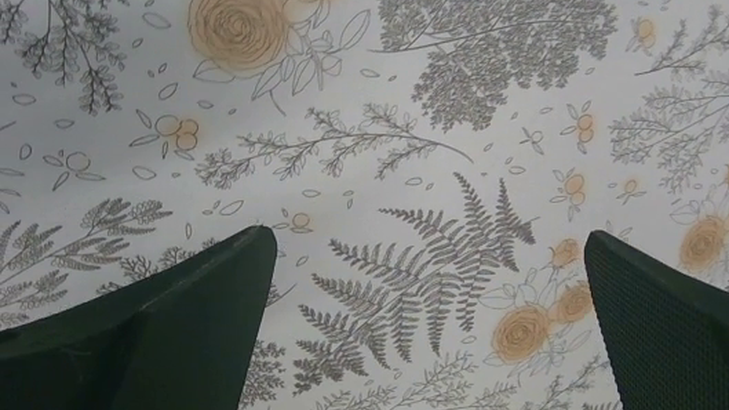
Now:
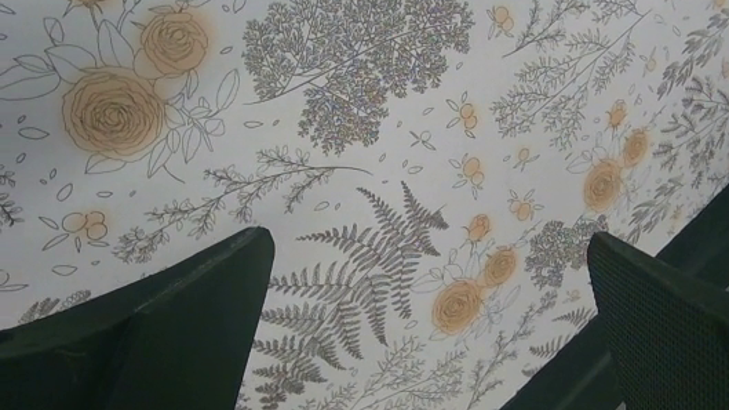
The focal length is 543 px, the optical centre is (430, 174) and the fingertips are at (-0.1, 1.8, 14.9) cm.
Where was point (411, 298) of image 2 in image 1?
[476, 310]
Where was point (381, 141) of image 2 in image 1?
[491, 129]
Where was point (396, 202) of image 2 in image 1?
[489, 199]
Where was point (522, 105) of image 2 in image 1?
[642, 133]
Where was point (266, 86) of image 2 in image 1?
[393, 37]
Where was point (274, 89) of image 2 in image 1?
[401, 42]
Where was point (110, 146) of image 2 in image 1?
[225, 56]
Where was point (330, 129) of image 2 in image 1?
[443, 100]
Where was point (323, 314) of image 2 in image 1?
[383, 300]
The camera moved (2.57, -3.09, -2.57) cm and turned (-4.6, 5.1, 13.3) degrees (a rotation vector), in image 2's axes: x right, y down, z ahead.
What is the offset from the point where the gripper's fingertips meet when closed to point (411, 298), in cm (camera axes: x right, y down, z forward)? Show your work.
Match in image 1: (476, 310)
Lens distortion: small
With the camera's turn undone = (476, 310) rotated by (4.6, -5.1, -13.3) degrees = (452, 256)
Disparity in y = 256 - 298 = -42 px
Pixels from centre = 256 - 174 = 82 px
Depth = (focal length · move down - pixels from centre · move ahead) / disparity = (543 · (-3.09) - 82 · (-2.57)) / (-42) = (-1677.87 - (-210.74)) / (-42) = -1467.13 / (-42) = 34.9 cm
Right of the camera = (x - centre x) · depth / focal length = (411 - 430) · 34.9 / 543 = -1.2 cm
Down from the camera = (y - centre y) · depth / focal length = (298 - 174) · 34.9 / 543 = 8.0 cm
Offset = (right, down, depth) - fingertips = (-1.2, 8.0, 34.9) - (-0.1, 1.8, 14.9) = (-1.1, 6.2, 20.0) cm
Would closing now pinch that exact spot? no
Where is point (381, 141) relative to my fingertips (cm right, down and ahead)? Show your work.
Match in image 1: (491, 129)
Lens distortion: small
With the camera's turn undone = (491, 129) rotated by (4.6, -5.1, -13.3) degrees = (426, 78)
Disparity in y = 78 - 141 = -63 px
Pixels from centre = 78 - 174 = -96 px
Depth = (focal length · move down - pixels from centre · move ahead) / disparity = (543 · (-3.09) - (-96) · (-2.57)) / (-63) = (-1677.87 - 246.72) / (-63) = -1924.59 / (-63) = 30.5 cm
Right of the camera = (x - centre x) · depth / focal length = (381 - 430) · 30.5 / 543 = -2.8 cm
Down from the camera = (y - centre y) · depth / focal length = (141 - 174) · 30.5 / 543 = -1.9 cm
Offset = (right, down, depth) - fingertips = (-2.8, -1.9, 30.5) - (-0.1, 1.8, 14.9) = (-2.7, -3.7, 15.6) cm
Would closing now pinch that exact spot? no
